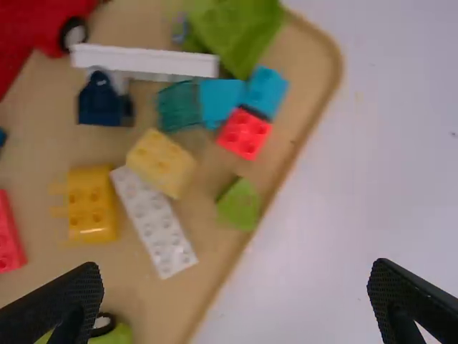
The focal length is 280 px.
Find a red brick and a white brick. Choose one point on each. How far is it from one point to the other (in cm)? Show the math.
Red brick: pixel (243, 132), depth: about 21.3 cm
White brick: pixel (155, 223), depth: about 22.7 cm
Offset in the image plane: about 10.0 cm
Depth offset = 22.7 - 21.3 = 1.4 cm
Total distance = sqrt(offset in the image plane^2 + depth offset^2) = sqrt(10.0^2 + 1.4^2) = 10.1 cm
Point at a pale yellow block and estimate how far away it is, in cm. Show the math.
Location: (161, 163)
Edge pixels: (136, 143), (189, 182)
Size in the image = sqrt((189 - 136)^2 + (182 - 143)^2) = 66 px
Physical size: about 5.1 cm
Depth = focal length * physical size / size in the image = 280 * 5.1 / 66 = 21.6 cm
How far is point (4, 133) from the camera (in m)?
0.226
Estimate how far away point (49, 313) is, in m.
0.069
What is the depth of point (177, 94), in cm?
20.9
